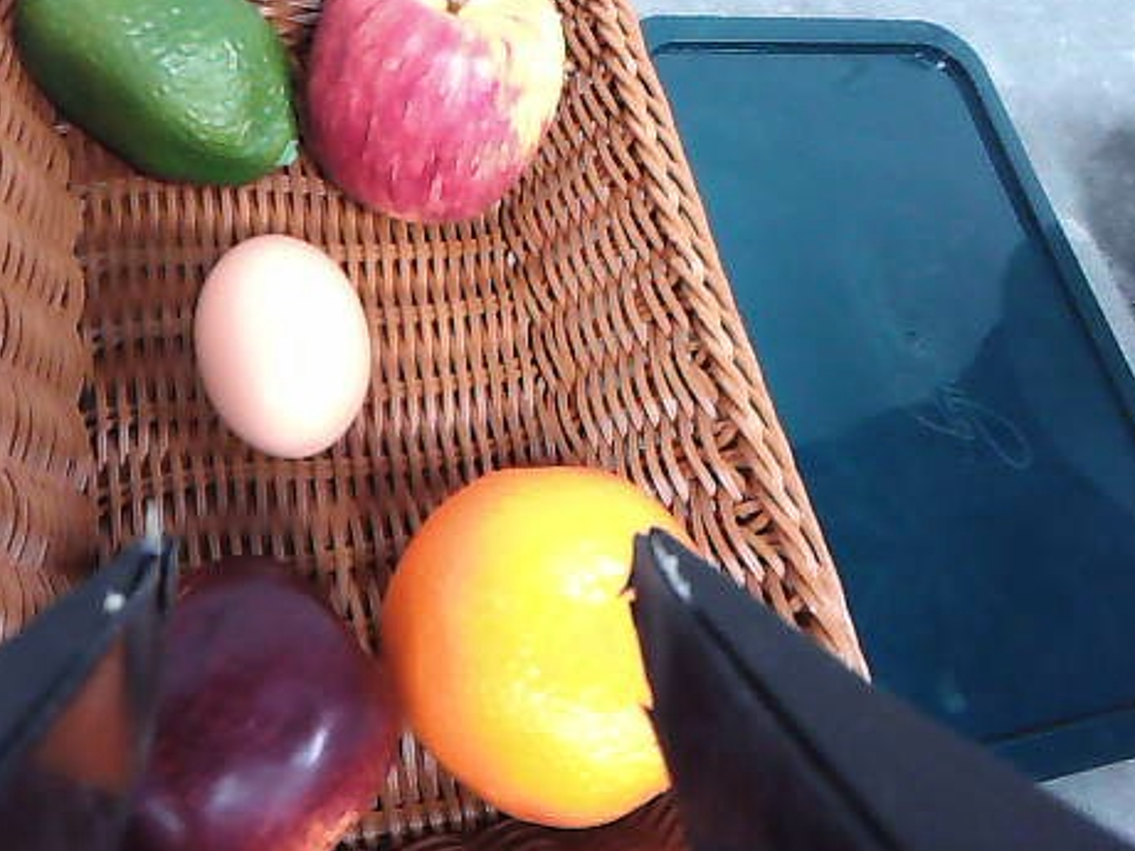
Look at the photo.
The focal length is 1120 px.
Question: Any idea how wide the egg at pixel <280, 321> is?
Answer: 4.3 centimeters.

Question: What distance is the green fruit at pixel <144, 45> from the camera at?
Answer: 28.5 centimeters.

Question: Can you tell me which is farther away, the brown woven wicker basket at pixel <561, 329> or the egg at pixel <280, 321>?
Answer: The brown woven wicker basket.

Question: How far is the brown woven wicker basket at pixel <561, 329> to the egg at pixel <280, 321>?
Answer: 9.4 centimeters.

